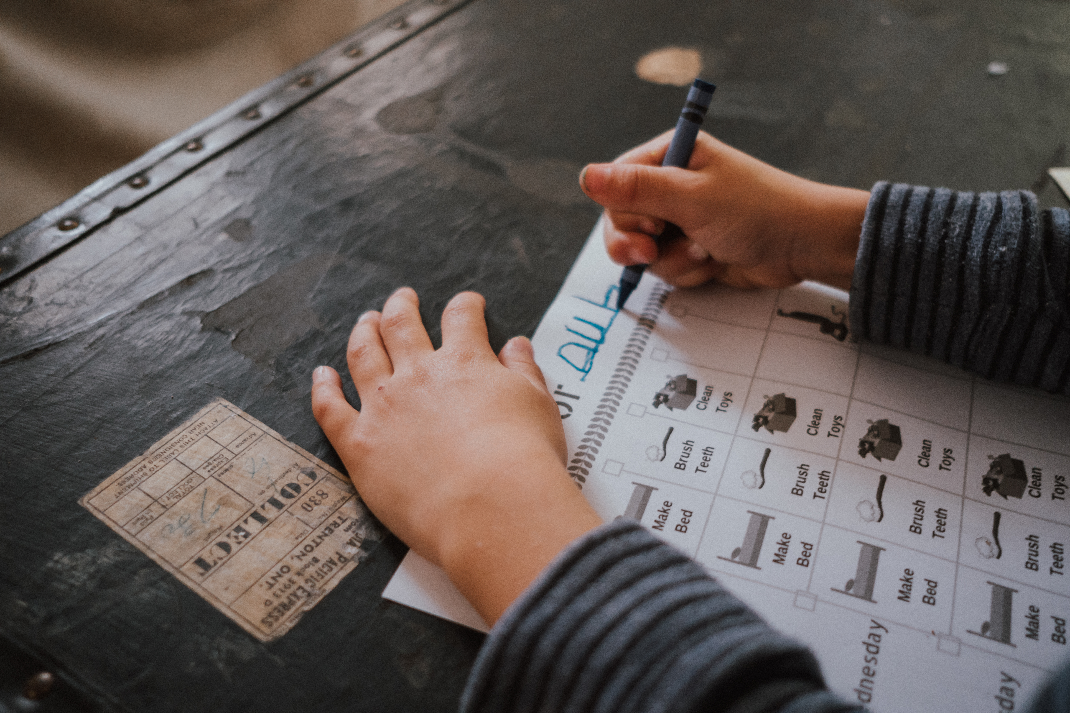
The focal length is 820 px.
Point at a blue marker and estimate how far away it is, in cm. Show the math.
Location: (676, 160)
Endpoints: (623, 308), (706, 81)
Span in pixels = sqrt((706 - 623)**2 + (308 - 81)**2) = 242 px
Physical span ~ 8.3 cm
Distance from the camera = focal length * physical span / span in pixels = 820 * 8.3 / 242 = 28.1 cm
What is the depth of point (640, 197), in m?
0.281
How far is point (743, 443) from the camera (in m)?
0.254
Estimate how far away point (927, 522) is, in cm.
23.6
